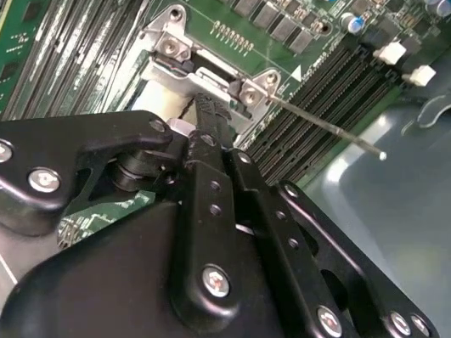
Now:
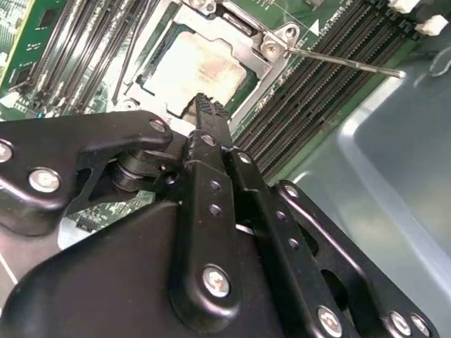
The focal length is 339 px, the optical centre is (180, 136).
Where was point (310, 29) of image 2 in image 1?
[292, 75]
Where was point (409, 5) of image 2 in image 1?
[395, 56]
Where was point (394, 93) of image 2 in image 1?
[382, 139]
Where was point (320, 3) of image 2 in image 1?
[301, 51]
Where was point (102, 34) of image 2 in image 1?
[69, 84]
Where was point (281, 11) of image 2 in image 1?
[260, 57]
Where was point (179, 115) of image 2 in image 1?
hidden
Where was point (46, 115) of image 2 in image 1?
hidden
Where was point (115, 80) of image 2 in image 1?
hidden
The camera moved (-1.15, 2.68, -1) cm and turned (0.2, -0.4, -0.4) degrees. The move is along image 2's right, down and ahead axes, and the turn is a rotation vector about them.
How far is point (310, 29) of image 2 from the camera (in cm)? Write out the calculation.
Same point in image 1: (292, 75)
Lens distortion: small
Without the rotation = (292, 75) rotated by (-0.2, 0.4, 0.4) degrees = (295, 77)
Disparity in y = 77 − 29 = 48 px
Pixels from centre = 77 − 136 = -59 px
Depth = (focal length × move down − pixels from centre × move ahead) ÷ disparity = (339 × 2.68 − (-59) × (-1)) ÷ 48 = (908.52 − 59) ÷ 48 = 849.52 ÷ 48 = 17.7 cm
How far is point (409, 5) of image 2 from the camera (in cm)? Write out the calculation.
Same point in image 1: (395, 56)
Lens distortion: small
Without the rotation = (395, 56) rotated by (-0.2, 0.4, 0.4) degrees = (399, 58)
Disparity in y = 58 − 5 = 53 px
Pixels from centre = 58 − 136 = -78 px
Depth = (focal length × move down − pixels from centre × move ahead) ÷ disparity = (339 × 2.68 − (-78) × (-1)) ÷ 53 = (908.52 − 78) ÷ 53 = 830.52 ÷ 53 = 15.7 cm
